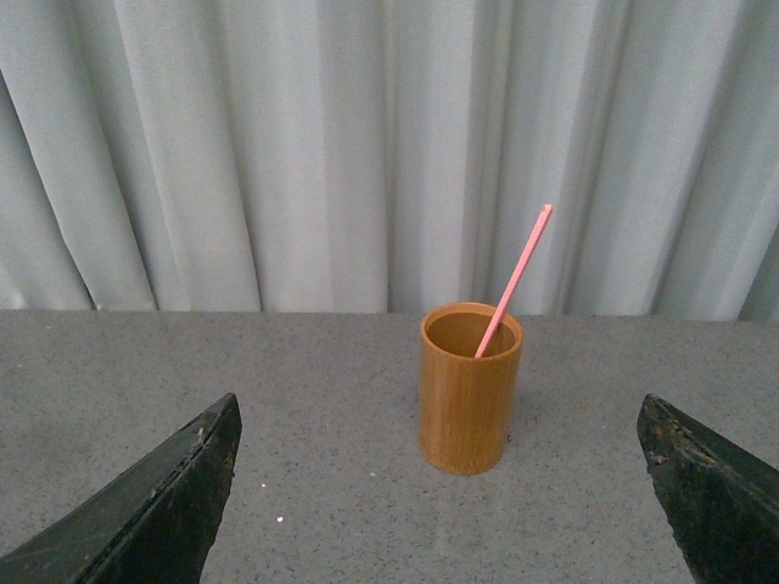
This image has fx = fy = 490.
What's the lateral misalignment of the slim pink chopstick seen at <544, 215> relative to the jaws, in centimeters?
Right: 11.7 cm
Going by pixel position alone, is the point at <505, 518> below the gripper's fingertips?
Yes
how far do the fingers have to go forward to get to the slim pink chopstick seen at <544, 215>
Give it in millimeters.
300 mm
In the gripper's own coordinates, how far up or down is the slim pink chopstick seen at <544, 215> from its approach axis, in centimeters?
Down: 7.0 cm
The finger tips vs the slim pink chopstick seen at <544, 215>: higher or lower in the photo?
Lower
